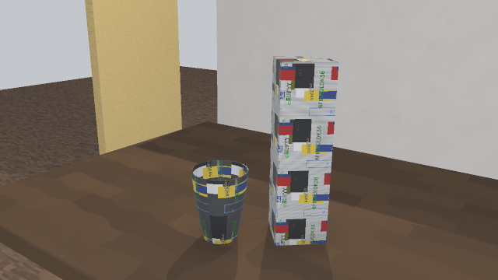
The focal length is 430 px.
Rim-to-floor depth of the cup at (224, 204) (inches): 4 inches
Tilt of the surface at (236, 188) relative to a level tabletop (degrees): 84°
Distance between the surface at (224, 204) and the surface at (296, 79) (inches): 7 inches
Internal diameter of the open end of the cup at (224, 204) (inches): 3 inches
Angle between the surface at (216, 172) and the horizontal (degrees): 84°
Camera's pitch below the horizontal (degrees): 17°
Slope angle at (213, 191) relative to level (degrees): 84°
